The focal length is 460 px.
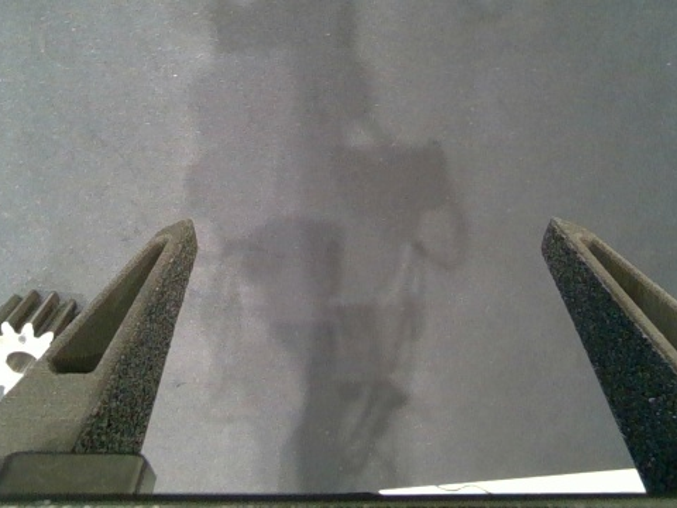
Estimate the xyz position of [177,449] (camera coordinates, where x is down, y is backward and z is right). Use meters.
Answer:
(0.134, -0.310, -0.111)

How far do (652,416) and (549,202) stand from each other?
0.195 metres

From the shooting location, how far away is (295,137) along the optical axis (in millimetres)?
224

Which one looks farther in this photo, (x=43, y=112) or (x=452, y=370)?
(x=452, y=370)

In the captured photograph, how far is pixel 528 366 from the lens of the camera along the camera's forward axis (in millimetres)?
316

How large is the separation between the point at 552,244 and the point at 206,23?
167 millimetres

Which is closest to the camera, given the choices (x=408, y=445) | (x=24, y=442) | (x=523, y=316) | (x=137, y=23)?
(x=24, y=442)

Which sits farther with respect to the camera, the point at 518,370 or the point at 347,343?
the point at 518,370

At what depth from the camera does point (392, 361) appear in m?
0.298

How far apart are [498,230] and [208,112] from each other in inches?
6.65

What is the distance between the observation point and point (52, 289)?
0.797 ft

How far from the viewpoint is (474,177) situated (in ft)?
0.806

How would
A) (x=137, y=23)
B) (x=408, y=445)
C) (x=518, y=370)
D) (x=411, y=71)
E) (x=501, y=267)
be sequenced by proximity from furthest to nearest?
1. (x=408, y=445)
2. (x=518, y=370)
3. (x=501, y=267)
4. (x=411, y=71)
5. (x=137, y=23)

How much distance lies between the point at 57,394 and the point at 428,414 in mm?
292

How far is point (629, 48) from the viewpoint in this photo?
226mm

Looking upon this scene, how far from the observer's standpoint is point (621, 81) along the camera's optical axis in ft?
0.763

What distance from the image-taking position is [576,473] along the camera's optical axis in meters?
0.381

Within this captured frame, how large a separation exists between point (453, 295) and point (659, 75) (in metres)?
0.155

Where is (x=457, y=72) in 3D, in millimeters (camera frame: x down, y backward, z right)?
(-87, -220, 57)

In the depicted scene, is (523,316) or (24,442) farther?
(523,316)

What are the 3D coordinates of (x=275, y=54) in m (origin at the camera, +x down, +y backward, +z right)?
(-0.090, -0.205, -0.028)

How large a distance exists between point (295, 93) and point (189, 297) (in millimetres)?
125

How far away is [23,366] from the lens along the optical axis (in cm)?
23.3
